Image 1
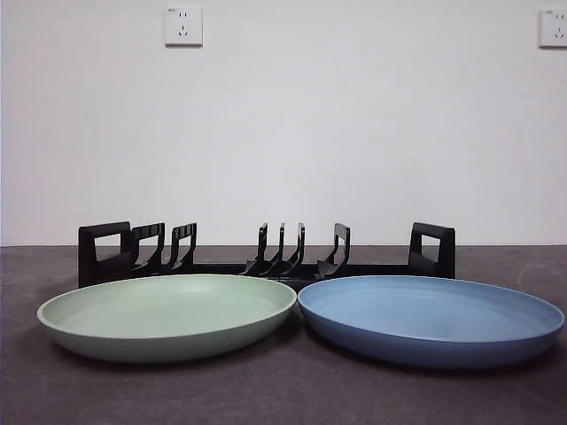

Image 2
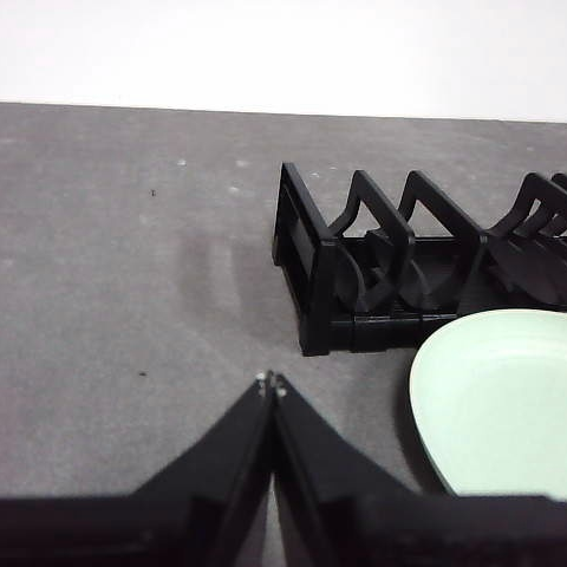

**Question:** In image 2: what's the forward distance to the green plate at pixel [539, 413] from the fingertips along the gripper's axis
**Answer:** 14.3 cm.

